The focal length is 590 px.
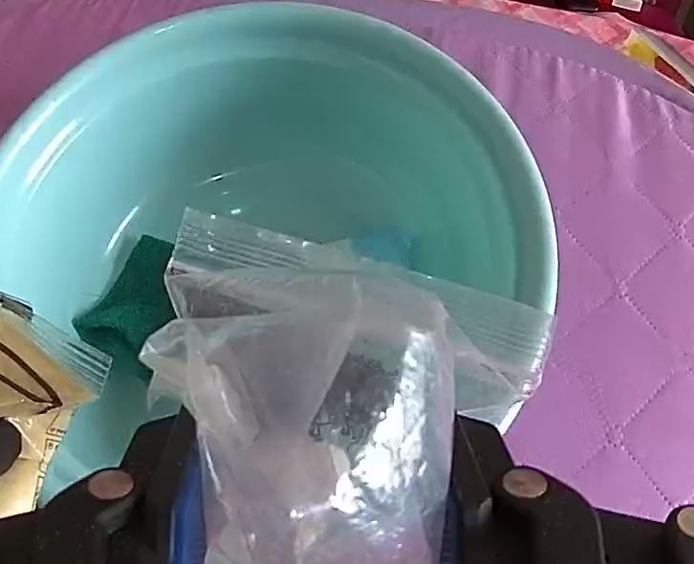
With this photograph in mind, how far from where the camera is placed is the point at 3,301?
0.14m

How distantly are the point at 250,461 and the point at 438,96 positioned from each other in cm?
22.2

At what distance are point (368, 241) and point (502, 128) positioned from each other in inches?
4.12

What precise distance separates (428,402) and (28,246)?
0.860 ft

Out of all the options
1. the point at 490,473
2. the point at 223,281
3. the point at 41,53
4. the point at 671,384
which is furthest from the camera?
the point at 41,53

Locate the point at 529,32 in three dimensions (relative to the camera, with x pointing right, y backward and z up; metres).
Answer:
(0.140, -0.400, 0.185)

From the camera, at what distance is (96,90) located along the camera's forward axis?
283mm

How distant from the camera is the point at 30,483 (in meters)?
0.14

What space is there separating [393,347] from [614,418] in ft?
0.84

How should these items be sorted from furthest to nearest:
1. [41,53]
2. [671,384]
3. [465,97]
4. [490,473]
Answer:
1. [41,53]
2. [671,384]
3. [465,97]
4. [490,473]

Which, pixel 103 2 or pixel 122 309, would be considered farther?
pixel 103 2

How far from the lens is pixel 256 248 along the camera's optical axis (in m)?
0.15

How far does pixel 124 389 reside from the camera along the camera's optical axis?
295mm

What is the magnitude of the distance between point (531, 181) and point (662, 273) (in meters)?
0.14

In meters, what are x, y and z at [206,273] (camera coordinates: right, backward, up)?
(-0.035, -0.145, 0.002)

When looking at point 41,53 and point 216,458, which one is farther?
point 41,53

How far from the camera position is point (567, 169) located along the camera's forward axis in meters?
0.35

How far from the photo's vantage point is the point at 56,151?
280 mm

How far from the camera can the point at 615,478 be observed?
273mm

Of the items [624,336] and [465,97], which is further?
[624,336]

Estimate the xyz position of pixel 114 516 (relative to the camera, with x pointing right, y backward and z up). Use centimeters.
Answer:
(-3.3, -7.5, -3.4)

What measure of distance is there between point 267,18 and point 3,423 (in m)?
0.24

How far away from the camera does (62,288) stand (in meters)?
0.30
